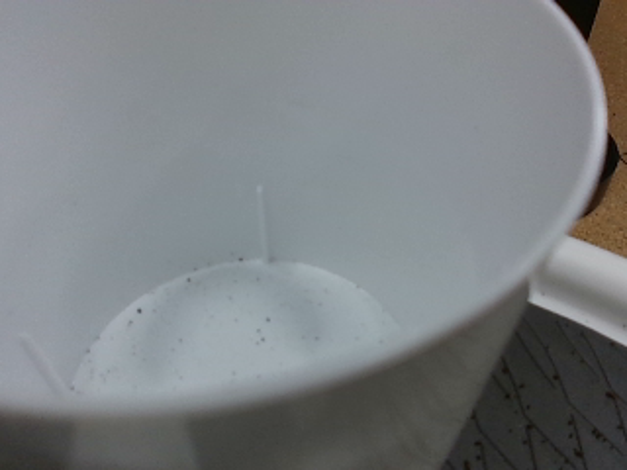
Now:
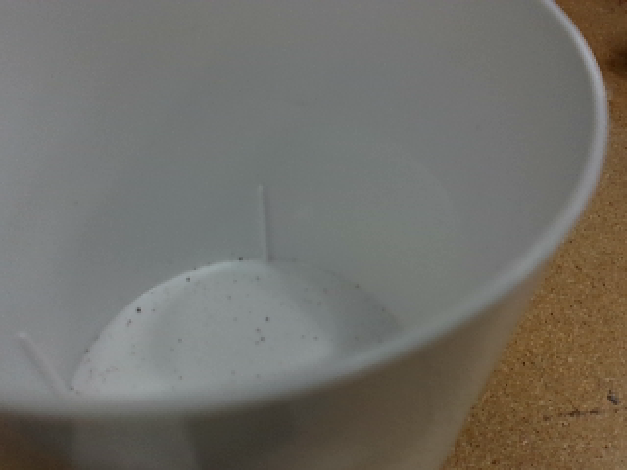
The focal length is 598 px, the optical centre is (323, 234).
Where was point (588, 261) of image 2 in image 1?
out of view
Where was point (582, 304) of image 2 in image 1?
out of view
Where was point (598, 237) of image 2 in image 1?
out of view
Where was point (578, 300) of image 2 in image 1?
out of view
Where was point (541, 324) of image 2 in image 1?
out of view
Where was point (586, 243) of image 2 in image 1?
out of view
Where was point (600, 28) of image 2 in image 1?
out of view
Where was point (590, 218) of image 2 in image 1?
out of view
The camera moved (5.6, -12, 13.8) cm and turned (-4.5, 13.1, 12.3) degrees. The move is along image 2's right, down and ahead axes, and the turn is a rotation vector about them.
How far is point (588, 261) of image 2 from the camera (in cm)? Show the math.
Same point in image 1: out of view, so can't triangulate
Estimated depth: about 32.0 cm
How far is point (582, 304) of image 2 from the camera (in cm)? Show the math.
Same point in image 1: out of view, so can't triangulate
Estimated depth: about 30.3 cm
